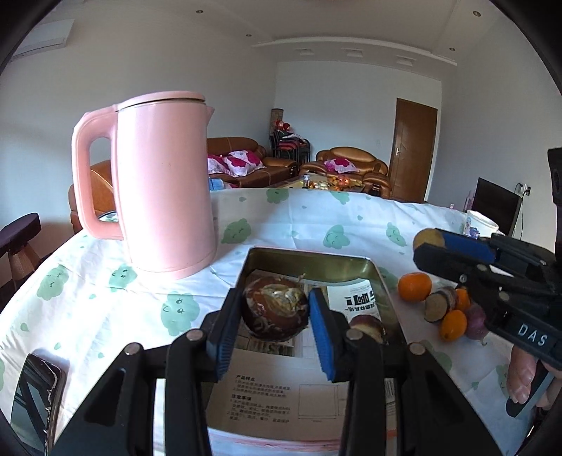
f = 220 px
How far away from the viewer does the spot at pixel (136, 84) sit? I need it in cm. Roughly is fine. Return JSON.
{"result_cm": 153}
More than 20 centimeters between the camera and the spot at pixel (217, 212)? Return JSON.
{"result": true}
Nearer to camera: the spot at pixel (200, 66), or the spot at pixel (239, 198)? Return JSON.
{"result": "spot at pixel (239, 198)"}
I want the one farther from the camera, the spot at pixel (320, 88) or the spot at pixel (182, 353). Return JSON.
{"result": "spot at pixel (320, 88)"}
Please report the distance between the lens and the spot at pixel (453, 263). I need it in cm. Roughly is fine. Return JSON.
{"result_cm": 9}
How far from the spot at pixel (239, 198) is the spot at pixel (136, 84)? I need it in cm. Roughly is fine. Return JSON.
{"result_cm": 250}
